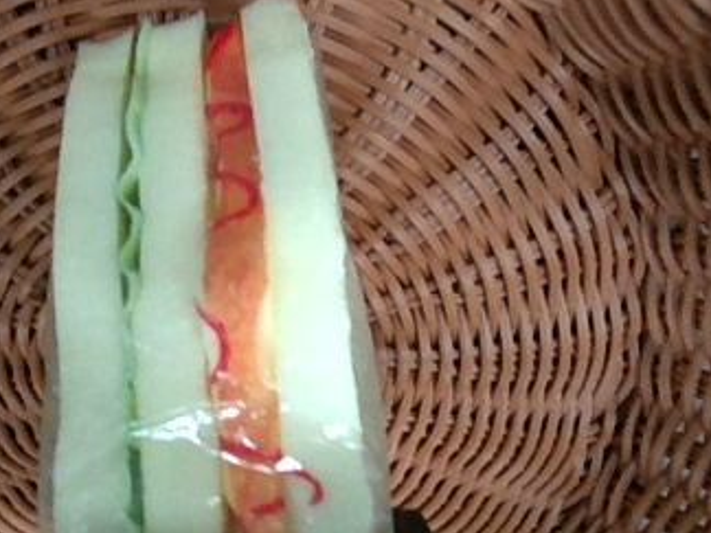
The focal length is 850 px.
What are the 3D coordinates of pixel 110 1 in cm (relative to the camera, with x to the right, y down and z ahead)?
(-5.2, -5.7, 17.4)

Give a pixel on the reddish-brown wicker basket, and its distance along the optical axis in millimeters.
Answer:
[615, 165], 201 millimeters

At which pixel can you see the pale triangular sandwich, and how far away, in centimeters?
[218, 387], 12.1 centimeters

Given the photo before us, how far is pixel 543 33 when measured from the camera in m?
0.187

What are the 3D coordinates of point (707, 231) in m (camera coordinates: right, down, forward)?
(0.076, -0.008, 0.194)

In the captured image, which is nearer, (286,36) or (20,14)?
(286,36)

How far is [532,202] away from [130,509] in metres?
0.120

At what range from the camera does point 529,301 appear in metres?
0.210

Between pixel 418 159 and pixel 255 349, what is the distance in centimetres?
8.6

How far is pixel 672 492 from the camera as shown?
21.7cm

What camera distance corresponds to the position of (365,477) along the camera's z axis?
0.124 meters

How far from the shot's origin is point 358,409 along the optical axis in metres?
0.124

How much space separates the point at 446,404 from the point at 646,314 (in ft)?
0.173

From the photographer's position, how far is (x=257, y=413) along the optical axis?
4.76 inches

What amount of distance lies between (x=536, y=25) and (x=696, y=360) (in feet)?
0.284

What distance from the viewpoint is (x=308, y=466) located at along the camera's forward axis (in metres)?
0.122

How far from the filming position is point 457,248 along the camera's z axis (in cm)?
20.4

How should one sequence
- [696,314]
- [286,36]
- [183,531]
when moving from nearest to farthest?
[183,531] < [286,36] < [696,314]

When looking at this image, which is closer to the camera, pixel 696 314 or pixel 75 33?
pixel 75 33
